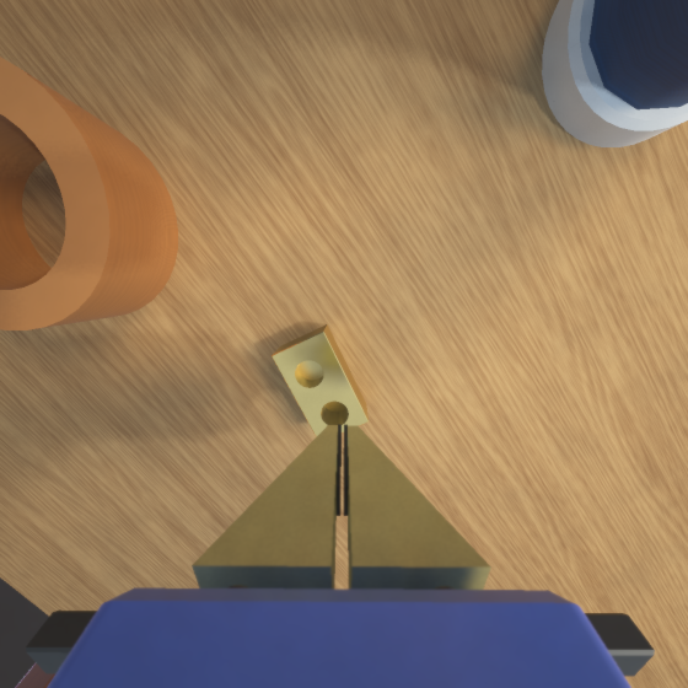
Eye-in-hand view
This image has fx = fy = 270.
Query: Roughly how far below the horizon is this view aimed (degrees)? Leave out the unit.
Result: 76
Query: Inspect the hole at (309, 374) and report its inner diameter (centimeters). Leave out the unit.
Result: 1.7
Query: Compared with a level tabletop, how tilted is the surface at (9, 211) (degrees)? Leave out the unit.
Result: 90
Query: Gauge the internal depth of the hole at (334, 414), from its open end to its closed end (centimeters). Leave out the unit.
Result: 1.9
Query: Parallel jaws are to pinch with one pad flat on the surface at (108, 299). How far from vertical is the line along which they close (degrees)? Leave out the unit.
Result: 90
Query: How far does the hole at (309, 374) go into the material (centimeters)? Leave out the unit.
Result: 1.2
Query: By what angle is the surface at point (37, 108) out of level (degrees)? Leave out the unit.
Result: 0
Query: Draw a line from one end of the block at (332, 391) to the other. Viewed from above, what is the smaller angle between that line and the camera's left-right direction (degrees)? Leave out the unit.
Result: 65
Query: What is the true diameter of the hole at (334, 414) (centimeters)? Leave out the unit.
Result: 1.7
